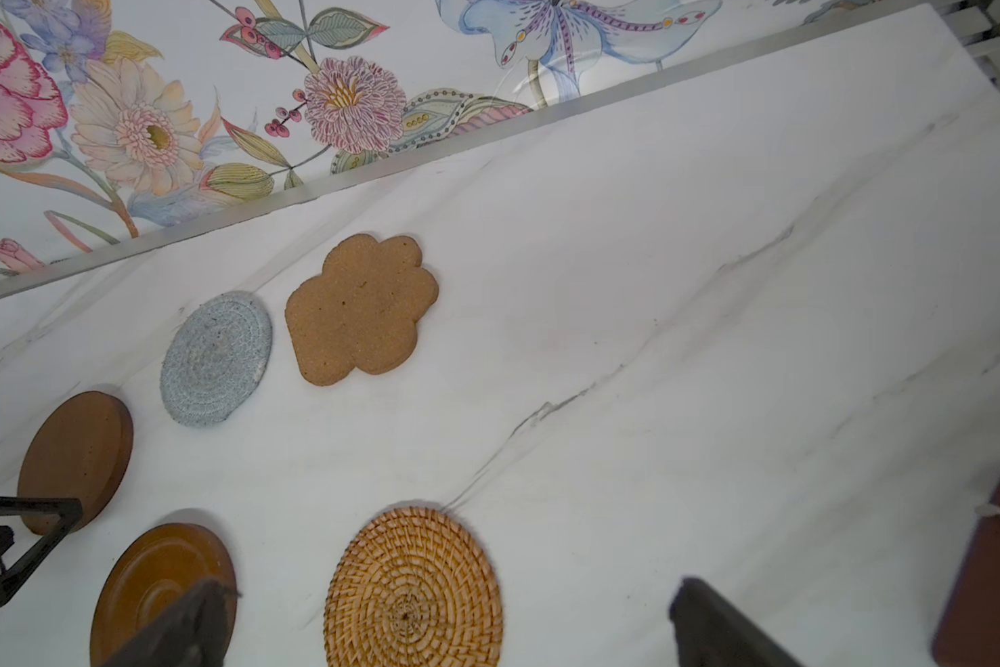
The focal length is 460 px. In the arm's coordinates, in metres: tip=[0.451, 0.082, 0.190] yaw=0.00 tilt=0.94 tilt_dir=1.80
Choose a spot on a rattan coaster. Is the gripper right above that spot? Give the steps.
Rattan coaster: at (412, 622)
Spot straight below the gripper: (545, 595)
Offset right in the picture ≈ -0.075 m
Offset up in the picture ≈ -0.014 m
Picture right, in the arm's axes = (cos(yaw), sin(yaw)) = (cos(0.00), sin(0.00)) = (1.000, 0.000)
Picture up, in the arm's axes = (-sin(yaw), cos(yaw)) = (0.000, 1.000)
Move = offset right * picture right + offset up * picture up = -0.075 * (1.000, 0.000) + (-0.014) * (0.000, 1.000) = (-0.075, -0.014) m
New position = tip + move = (0.451, 0.082) + (-0.075, -0.014) = (0.376, 0.068) m
Length of the move = sqrt((-0.075)^2 + (-0.014)^2) = 0.076 m
Lined up (within 0.02 m)? 0.076 >= 0.02, so no
